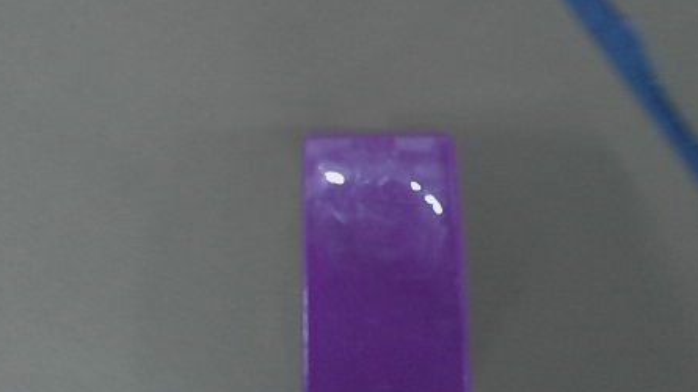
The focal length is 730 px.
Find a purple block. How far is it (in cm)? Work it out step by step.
Position in the image: (385, 308)
Edges: (303, 304), (465, 304)
Span in the image = 465 - 303 = 162 px
Physical span ~ 3.0 cm
Distance = focal length * physical span / span in the image = 730 * 3.0 / 162 = 13.5 cm
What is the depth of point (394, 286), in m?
0.137
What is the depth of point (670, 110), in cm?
17.5
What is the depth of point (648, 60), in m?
0.174
